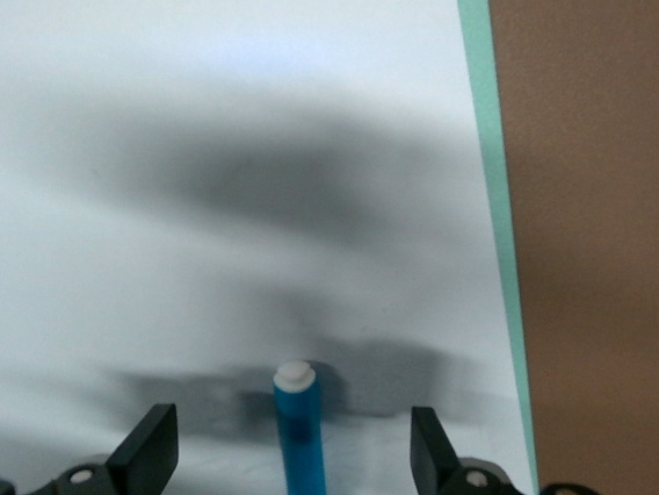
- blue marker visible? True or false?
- True.
